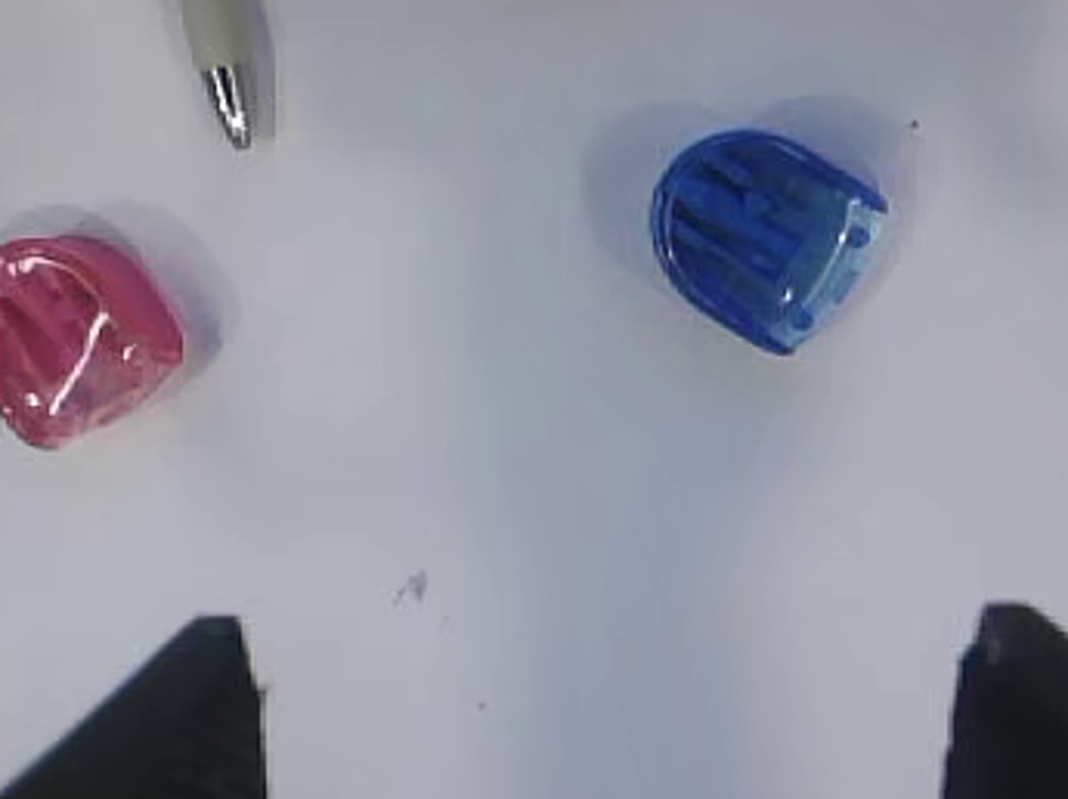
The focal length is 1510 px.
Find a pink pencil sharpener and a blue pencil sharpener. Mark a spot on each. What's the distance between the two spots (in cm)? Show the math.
Pink pencil sharpener: pixel (69, 329), depth ≈ 30.4 cm
Blue pencil sharpener: pixel (766, 230), depth ≈ 28.0 cm
Offset across the image ≈ 13.8 cm
Depth offset = 30.4 − 28.0 = 2.4 cm
Distance = √(offset across the image² + depth offset²) = √(13.8² + 2.4²) = 14.0 cm
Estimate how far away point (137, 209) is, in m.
0.317
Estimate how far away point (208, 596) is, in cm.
32.3
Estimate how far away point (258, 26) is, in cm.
30.8
